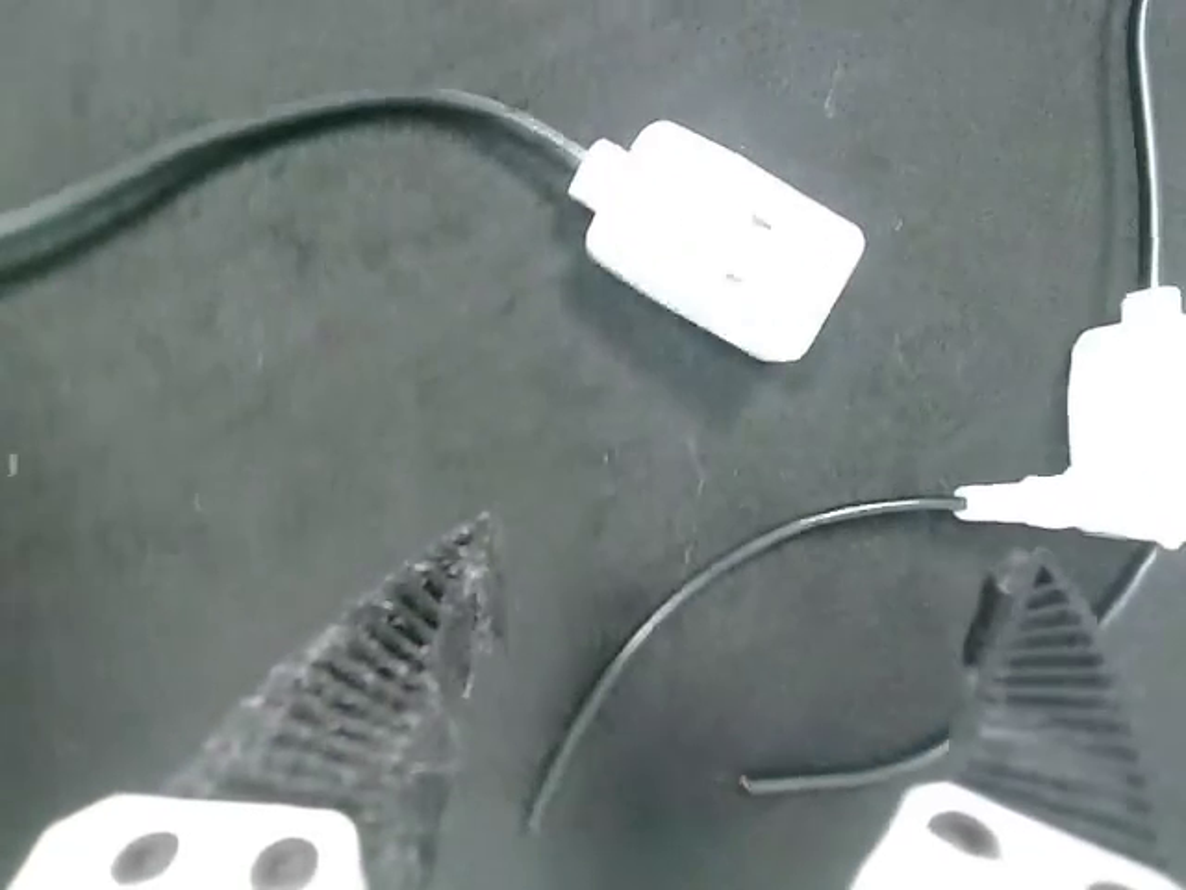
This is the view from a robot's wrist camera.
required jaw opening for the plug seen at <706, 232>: 0.034 m.
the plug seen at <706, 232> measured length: 0.059 m.
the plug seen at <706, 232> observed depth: 0.169 m.
